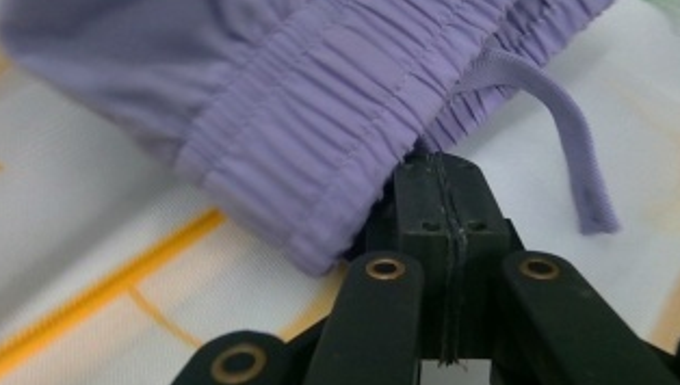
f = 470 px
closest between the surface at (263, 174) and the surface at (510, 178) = the surface at (263, 174)
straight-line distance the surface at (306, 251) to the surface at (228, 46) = 4 centimetres
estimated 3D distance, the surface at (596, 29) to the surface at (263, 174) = 13 centimetres
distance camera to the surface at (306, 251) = 8 centimetres
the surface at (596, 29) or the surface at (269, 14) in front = the surface at (269, 14)
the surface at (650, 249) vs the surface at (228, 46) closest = the surface at (228, 46)
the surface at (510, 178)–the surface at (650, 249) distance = 4 centimetres
